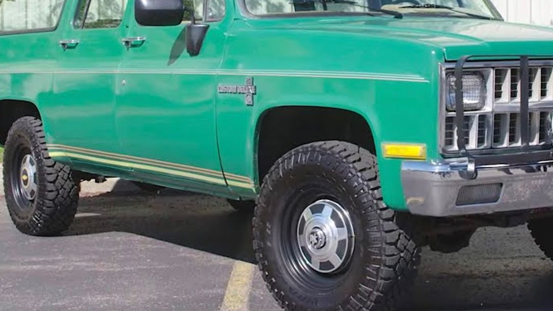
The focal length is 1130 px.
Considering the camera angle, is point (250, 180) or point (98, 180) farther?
point (98, 180)

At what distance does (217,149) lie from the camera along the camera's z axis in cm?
599

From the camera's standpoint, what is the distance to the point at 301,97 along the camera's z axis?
5332mm

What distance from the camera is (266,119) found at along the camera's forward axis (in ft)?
18.9

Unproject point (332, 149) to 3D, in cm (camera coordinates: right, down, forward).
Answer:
(26, -3, 520)

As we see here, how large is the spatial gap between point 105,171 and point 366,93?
2733 mm

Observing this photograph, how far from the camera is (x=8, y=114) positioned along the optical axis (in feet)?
28.4

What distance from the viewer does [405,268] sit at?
16.5 feet

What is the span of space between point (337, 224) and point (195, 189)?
4.41ft

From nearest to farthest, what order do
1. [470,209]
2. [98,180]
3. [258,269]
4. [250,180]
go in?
[470,209]
[250,180]
[258,269]
[98,180]

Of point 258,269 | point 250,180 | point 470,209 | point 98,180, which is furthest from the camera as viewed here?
point 98,180

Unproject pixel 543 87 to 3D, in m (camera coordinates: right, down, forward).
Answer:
(1.21, -0.31, 5.08)

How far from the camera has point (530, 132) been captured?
5.03m

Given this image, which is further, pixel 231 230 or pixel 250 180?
pixel 231 230

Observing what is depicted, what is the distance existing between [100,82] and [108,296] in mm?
1472

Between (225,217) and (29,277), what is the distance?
2.59 meters

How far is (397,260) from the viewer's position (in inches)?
197

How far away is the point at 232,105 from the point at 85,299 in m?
1.32

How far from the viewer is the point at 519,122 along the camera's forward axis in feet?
16.2

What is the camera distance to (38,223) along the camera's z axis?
8.06m

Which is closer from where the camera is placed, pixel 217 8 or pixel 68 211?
pixel 217 8

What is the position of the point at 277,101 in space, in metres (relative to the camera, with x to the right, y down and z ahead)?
(0.00, -0.26, 5.48)

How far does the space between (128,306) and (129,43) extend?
5.45 feet
